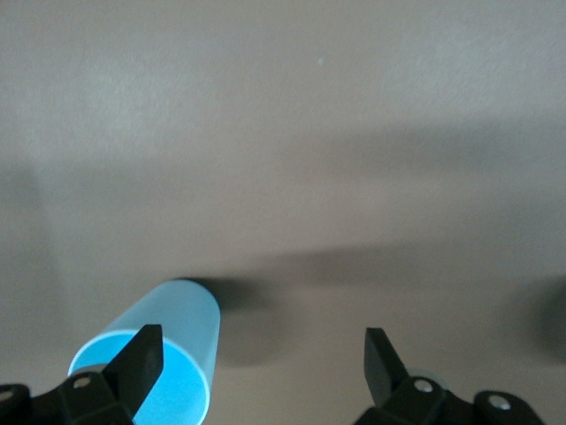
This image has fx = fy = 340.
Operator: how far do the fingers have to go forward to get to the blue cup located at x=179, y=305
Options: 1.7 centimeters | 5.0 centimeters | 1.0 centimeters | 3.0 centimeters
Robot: 5.0 centimeters
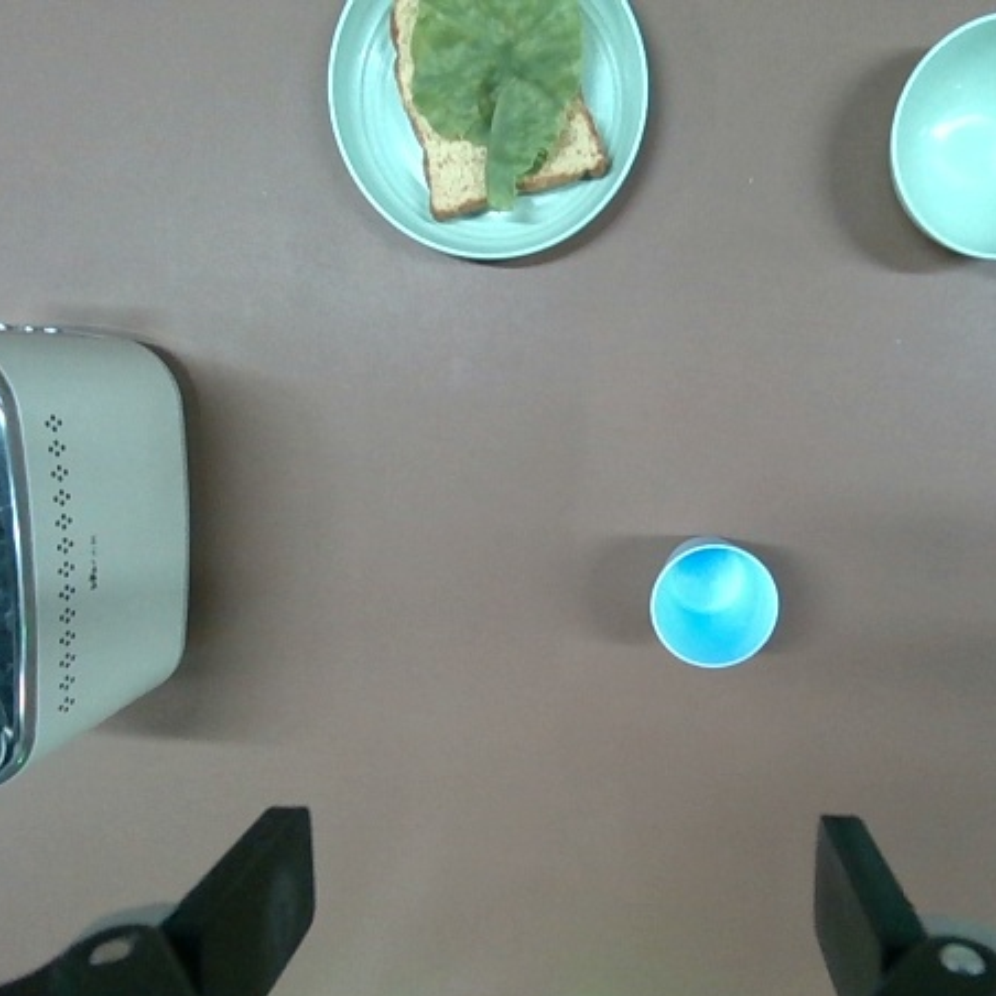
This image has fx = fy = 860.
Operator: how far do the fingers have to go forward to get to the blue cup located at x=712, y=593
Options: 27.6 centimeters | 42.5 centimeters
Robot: 42.5 centimeters
